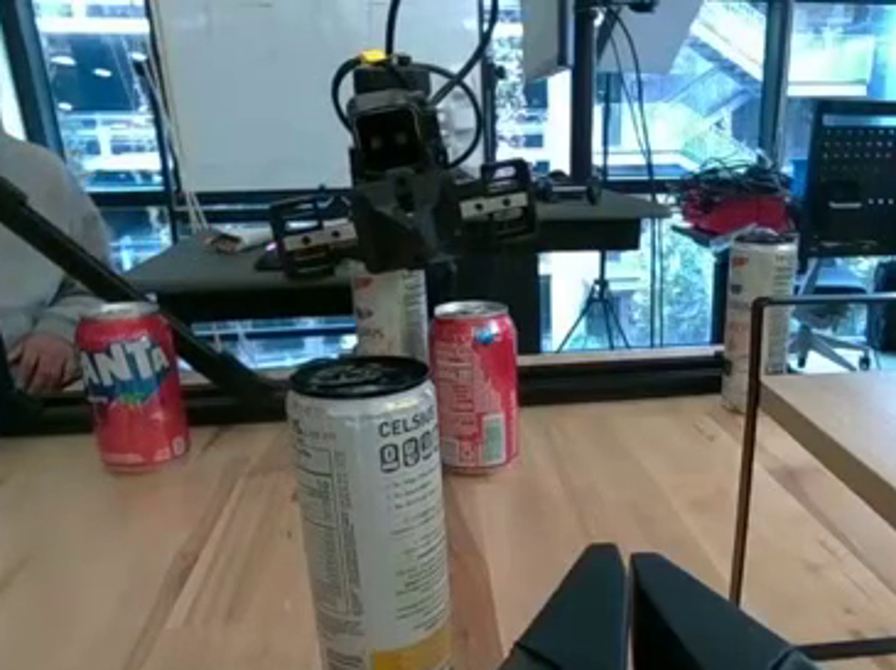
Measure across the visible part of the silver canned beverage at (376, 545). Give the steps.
Actual size ≈ 5.5 cm
Edge pixels: (304, 551), (444, 540)
Size in the image = √((444 - 304)² + (551 - 540)²) = 140 px
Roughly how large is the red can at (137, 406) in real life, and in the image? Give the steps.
Actual size ≈ 12.4 cm
Edge pixels: (117, 305), (150, 467)
Size in the image = √((150 - 117)² + (467 - 305)²) = 165 px
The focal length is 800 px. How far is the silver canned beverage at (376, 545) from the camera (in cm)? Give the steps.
Distance from the camera = focal length · actual size / size in the image = 800 · 5.5 / 140 = 31.4 cm
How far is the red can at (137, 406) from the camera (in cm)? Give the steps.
Distance from the camera = focal length · actual size / size in the image = 800 · 12.4 / 165 = 60.1 cm
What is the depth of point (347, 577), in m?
0.31
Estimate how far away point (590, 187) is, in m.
1.32
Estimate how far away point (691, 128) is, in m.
3.24
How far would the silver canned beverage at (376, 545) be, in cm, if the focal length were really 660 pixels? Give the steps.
Distance from the camera = focal length · actual size / size in the image = 660 · 5.5 / 140 = 25.9 cm
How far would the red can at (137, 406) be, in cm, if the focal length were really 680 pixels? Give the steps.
Distance from the camera = focal length · actual size / size in the image = 680 · 12.4 / 165 = 51.1 cm
